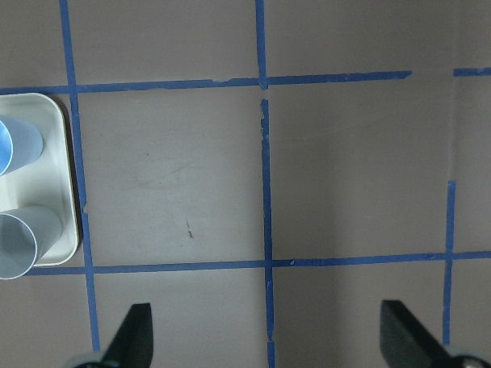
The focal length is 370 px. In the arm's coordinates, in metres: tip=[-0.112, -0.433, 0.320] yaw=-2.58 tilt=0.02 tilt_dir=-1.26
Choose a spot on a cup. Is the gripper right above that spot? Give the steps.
Cup: pixel (12, 239)
Spot straight below the gripper: (245, 195)
Offset right in the image ≈ -0.293 m
Offset up in the image ≈ -0.046 m
Image right, in the arm's axes = (cos(yaw), sin(yaw)) = (cos(-2.58), sin(-2.58)) = (-0.846, -0.533)
Image up, in the arm's axes = (-sin(yaw), cos(yaw)) = (0.533, -0.846)
Move = offset right × image right + offset up × image up = -0.293 × (-0.846, -0.533) + (-0.046) × (0.533, -0.846) = (0.223, 0.195) m
New position = tip + move = (-0.112, -0.433) + (0.223, 0.195) = (0.111, -0.238) m
Length of the move = √(0.223² + 0.195²) = 0.296 m
Lined up (within 0.02 m)? 0.296 ≥ 0.02, so no
